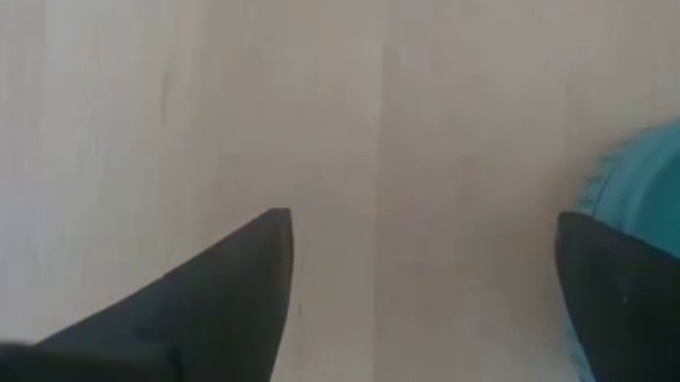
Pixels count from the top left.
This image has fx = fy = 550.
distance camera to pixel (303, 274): 14.6 cm
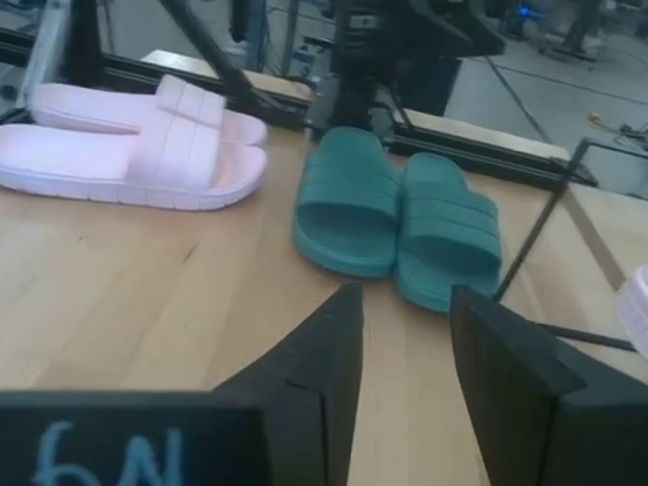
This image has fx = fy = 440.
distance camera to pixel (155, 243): 39.9 cm
